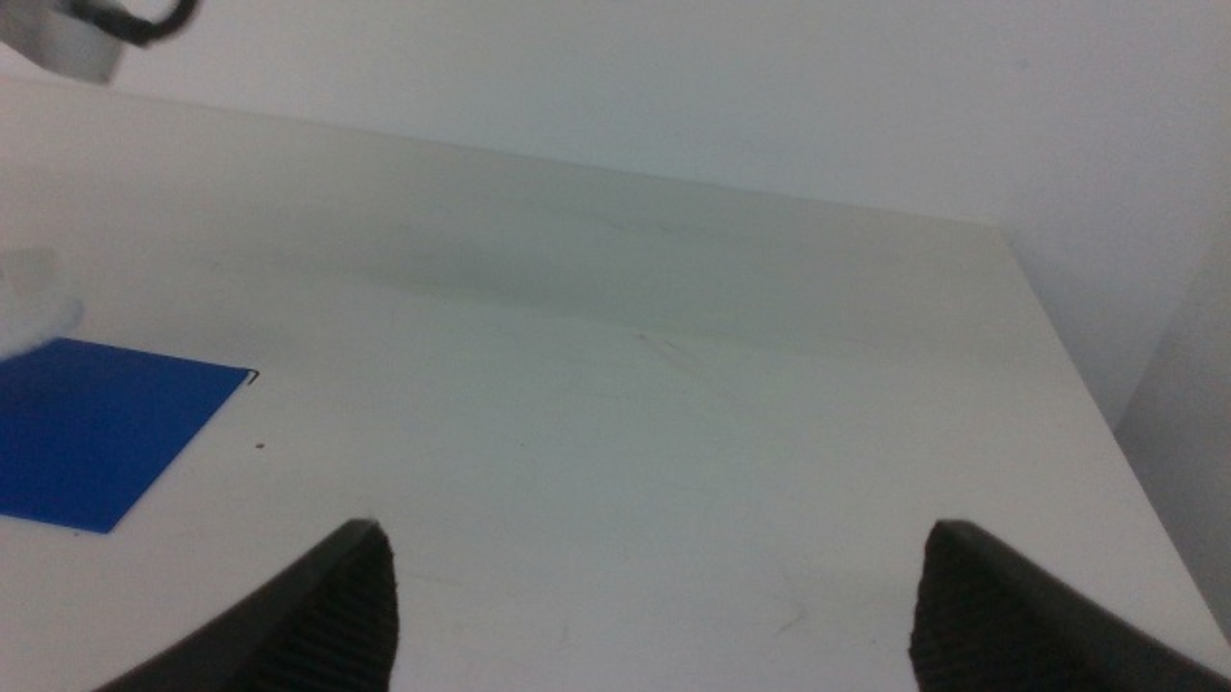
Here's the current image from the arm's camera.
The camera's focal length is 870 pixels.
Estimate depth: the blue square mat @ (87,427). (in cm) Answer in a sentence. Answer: Along the camera's viewing axis, the blue square mat @ (87,427) is 34.5 cm out.
